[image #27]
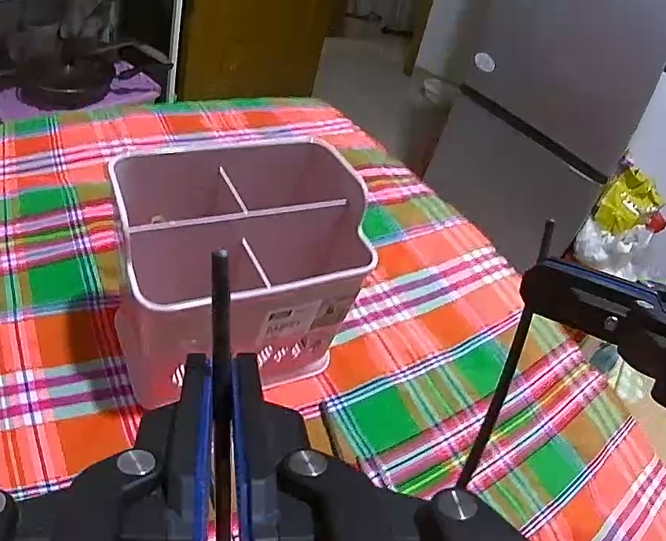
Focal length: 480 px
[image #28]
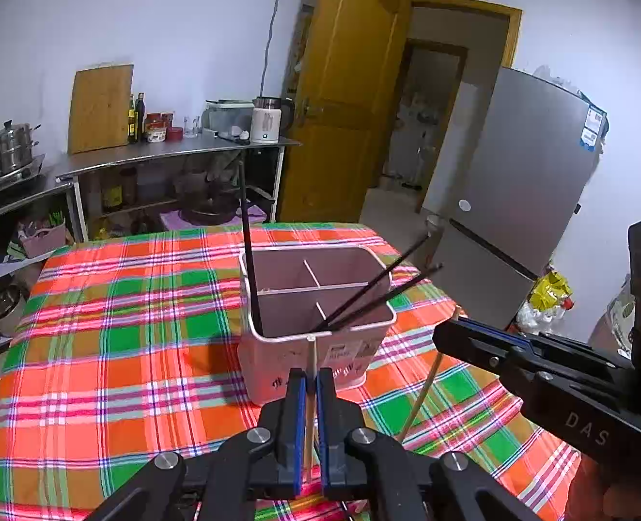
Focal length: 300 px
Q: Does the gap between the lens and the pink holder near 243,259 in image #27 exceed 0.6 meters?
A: No.
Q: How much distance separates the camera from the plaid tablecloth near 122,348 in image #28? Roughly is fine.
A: About 0.3 meters.
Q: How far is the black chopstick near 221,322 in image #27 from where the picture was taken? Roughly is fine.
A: Estimated at 0.1 meters.
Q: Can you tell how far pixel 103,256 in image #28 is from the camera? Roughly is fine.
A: 0.5 meters or so.
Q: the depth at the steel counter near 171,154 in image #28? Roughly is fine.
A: Somewhere near 1.1 meters.
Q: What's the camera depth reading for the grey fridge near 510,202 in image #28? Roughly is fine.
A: Depth: 1.0 meters.
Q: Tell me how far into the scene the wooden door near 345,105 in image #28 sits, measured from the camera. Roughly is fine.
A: Around 1.7 meters.
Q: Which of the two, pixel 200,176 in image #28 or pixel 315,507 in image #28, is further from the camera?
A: Farther: pixel 200,176 in image #28
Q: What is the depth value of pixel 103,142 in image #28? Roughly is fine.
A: It's 1.1 meters away.
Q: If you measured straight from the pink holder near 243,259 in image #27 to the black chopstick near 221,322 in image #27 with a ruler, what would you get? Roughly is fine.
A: Just about 0.2 meters.
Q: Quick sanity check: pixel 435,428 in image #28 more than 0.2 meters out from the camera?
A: Yes.
